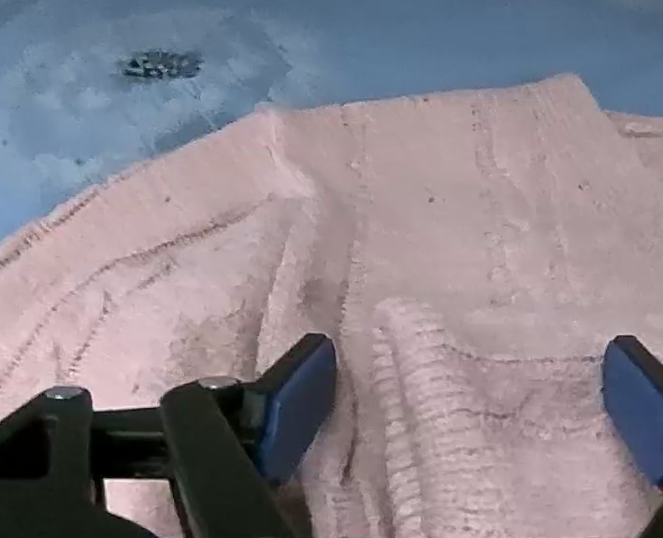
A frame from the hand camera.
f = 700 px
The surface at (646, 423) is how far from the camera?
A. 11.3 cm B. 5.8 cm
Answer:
A
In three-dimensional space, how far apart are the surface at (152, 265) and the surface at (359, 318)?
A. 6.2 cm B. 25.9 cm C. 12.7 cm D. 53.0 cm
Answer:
A
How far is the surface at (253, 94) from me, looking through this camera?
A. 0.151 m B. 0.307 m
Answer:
B
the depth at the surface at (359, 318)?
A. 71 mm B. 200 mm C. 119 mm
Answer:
B
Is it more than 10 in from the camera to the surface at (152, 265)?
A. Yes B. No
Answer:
B
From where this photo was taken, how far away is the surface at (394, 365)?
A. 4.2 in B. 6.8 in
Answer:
B
